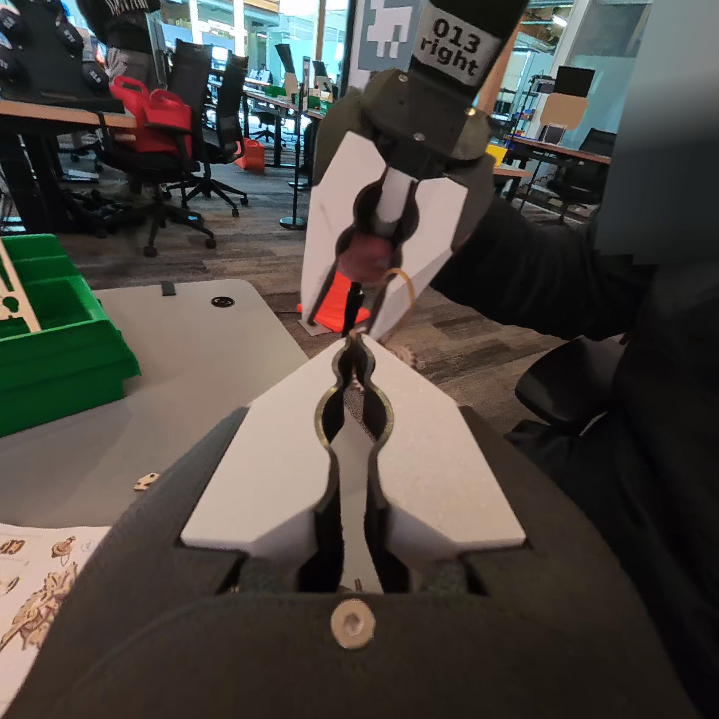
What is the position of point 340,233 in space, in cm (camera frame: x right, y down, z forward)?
(-0.9, -5.5, 16.2)

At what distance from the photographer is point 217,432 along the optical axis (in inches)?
3.37

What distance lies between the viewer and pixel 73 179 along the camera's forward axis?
9.599 ft

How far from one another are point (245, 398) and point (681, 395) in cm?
38.3

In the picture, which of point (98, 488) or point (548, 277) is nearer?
point (98, 488)

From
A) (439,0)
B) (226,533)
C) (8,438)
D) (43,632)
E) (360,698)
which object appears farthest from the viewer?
(8,438)

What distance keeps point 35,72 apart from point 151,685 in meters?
1.80

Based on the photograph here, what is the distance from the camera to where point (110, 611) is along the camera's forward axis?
0.05 m

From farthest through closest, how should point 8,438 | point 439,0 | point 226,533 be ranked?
point 8,438, point 439,0, point 226,533

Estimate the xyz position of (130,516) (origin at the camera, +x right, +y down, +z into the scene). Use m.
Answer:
(-0.043, 0.030, 0.066)

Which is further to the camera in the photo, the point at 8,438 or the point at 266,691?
the point at 8,438

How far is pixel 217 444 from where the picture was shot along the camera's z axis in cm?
8.2

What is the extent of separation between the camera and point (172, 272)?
201.5 cm

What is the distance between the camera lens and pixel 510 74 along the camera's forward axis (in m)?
5.20

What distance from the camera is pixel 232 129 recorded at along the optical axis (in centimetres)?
277.3

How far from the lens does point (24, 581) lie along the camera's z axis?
0.726 feet

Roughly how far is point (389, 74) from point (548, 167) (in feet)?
17.27

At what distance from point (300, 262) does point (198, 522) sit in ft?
8.20

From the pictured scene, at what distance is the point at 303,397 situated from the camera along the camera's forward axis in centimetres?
9.8

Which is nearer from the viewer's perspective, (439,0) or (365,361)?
(365,361)

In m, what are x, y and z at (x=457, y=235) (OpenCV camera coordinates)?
(0.047, -0.059, 0.176)

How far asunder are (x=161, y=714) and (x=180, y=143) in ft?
8.00

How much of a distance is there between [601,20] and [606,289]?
6.52m
